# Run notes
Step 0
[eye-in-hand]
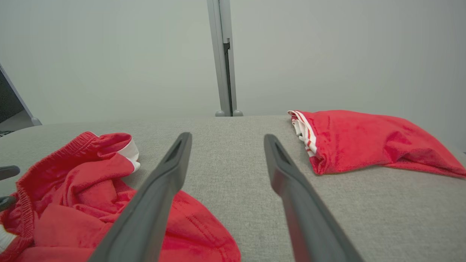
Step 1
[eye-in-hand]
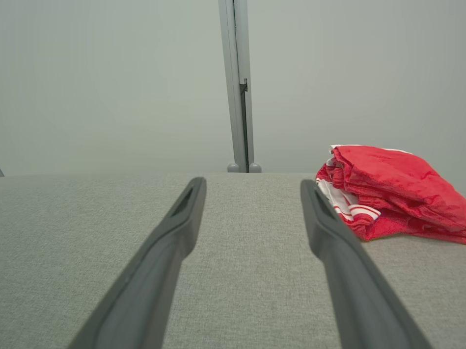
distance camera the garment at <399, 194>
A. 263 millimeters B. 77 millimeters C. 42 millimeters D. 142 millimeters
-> A.
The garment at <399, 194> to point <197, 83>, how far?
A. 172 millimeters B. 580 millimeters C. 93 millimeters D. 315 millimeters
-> B.
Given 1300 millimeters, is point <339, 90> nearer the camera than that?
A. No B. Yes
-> B.
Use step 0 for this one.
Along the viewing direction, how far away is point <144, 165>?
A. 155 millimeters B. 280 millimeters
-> B.
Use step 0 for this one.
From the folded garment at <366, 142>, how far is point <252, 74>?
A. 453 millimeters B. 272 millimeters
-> A.
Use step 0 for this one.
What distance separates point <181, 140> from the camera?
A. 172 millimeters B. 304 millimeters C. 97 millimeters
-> C.
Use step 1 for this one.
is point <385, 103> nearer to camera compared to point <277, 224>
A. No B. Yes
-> A.
